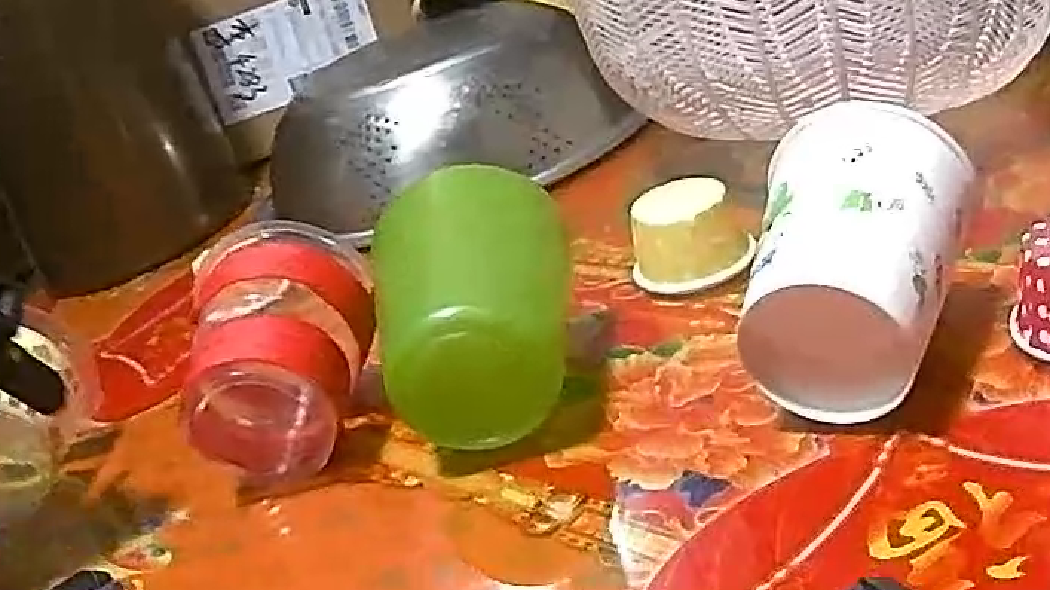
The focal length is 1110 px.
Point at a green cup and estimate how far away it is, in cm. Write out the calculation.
Location: (471, 244)
Opposite edges: (377, 307), (565, 307)
Span in the image = 565 - 377 = 188 px
True span ≈ 6.1 cm
Distance = focal length * true span / span in the image = 1110 * 6.1 / 188 = 36.0 cm
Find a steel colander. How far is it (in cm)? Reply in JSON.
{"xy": [496, 82], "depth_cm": 57.9}
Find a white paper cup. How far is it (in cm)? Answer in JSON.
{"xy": [868, 190], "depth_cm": 30.2}
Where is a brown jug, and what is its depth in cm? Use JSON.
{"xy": [109, 162], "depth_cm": 65.8}
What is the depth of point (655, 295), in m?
0.42
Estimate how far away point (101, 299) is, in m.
0.67
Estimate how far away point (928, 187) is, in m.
0.30
